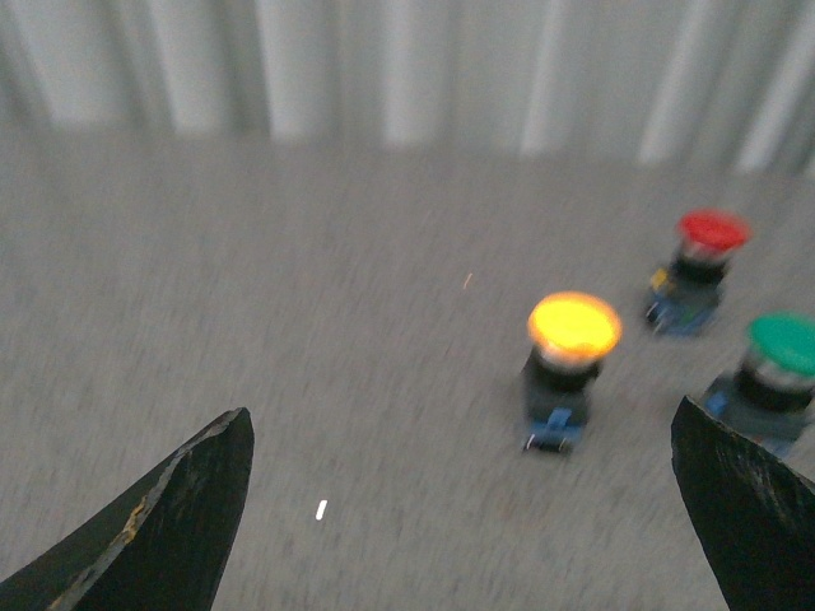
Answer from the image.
Question: In a selfie-style mirrored version of this photo, is the red button seen at (717,229) on the left side?
Answer: yes

Question: If you rotated this photo by 180 degrees, would the green button seen at (782,336) be the higher of the two, compared with the red button seen at (717,229)?
Answer: yes

Question: Which way would a fan aimed from the yellow cap seen at (573,323) at the red button seen at (717,229) push the air, right or left as seen by the camera?
Answer: right

Question: After turning the image a quarter turn clockwise, would the yellow cap seen at (573,323) sit below or above the green button seen at (782,336)?
Answer: above

